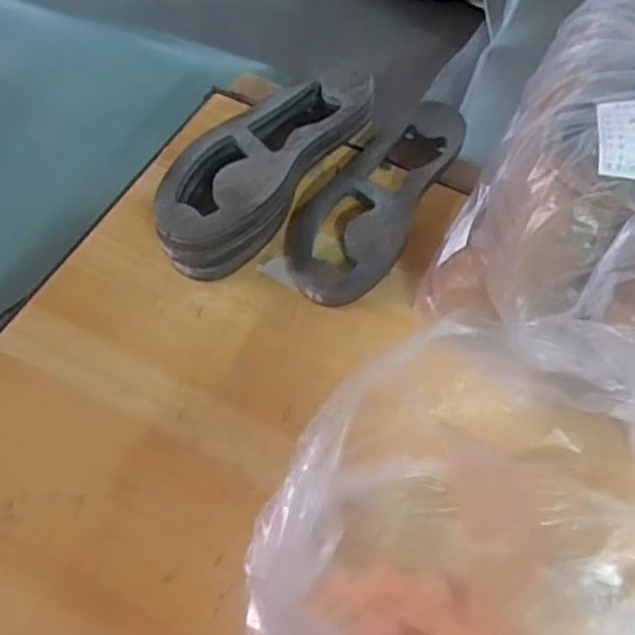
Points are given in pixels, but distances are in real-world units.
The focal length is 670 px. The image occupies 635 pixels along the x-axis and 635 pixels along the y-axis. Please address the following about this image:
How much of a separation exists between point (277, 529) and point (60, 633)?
8.30 inches

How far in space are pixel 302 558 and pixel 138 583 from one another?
181 millimetres

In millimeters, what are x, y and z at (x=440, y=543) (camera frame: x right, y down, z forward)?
(103, 190, 561)

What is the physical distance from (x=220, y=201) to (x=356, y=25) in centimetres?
175.6

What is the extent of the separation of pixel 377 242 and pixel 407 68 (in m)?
1.63

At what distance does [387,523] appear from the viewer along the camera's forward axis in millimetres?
563

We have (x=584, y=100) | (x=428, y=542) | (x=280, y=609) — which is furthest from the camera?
(x=428, y=542)

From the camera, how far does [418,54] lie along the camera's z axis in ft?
6.89

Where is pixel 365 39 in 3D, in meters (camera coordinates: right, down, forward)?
(0.155, -0.906, 2.175)

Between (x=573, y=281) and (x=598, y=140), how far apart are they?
101 mm

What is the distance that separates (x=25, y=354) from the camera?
0.62 m

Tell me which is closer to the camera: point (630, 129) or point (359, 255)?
point (630, 129)

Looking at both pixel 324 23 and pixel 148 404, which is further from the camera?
pixel 324 23

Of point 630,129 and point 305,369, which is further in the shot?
point 305,369

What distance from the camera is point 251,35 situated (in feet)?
7.77

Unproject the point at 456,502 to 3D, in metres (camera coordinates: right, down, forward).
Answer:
(0.118, 0.157, 0.566)

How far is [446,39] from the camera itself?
6.657ft

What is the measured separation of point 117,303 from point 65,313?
49mm

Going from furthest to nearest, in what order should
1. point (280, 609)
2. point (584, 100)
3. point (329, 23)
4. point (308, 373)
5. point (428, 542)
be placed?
point (329, 23)
point (308, 373)
point (428, 542)
point (584, 100)
point (280, 609)

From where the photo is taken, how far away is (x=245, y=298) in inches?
26.54

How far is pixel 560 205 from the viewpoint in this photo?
1.498 feet

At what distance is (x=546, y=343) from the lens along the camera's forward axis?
1.671 ft

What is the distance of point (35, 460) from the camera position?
1.899 feet
